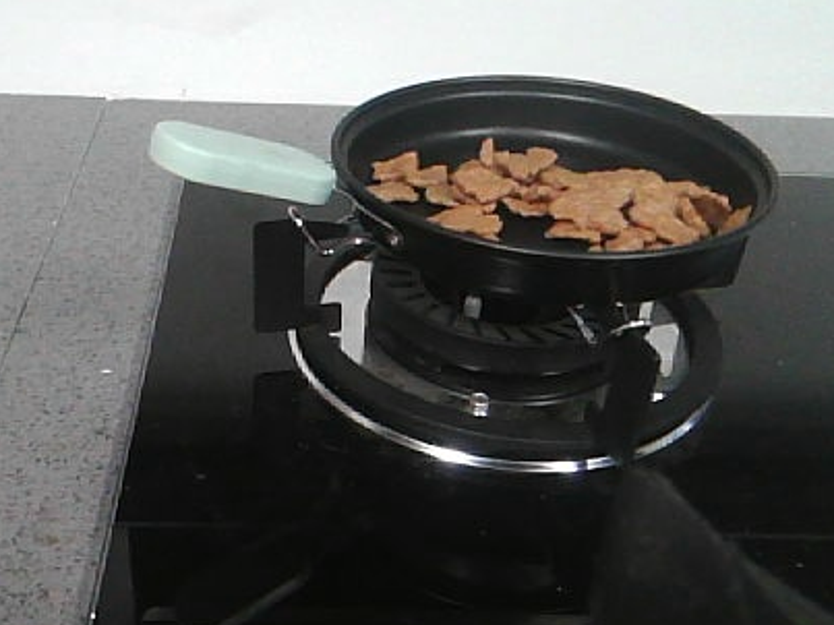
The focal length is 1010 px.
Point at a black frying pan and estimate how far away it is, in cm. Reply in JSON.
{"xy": [603, 127], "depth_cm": 45.0}
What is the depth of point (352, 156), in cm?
41.3
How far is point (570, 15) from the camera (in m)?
0.63
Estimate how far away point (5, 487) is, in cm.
36.1
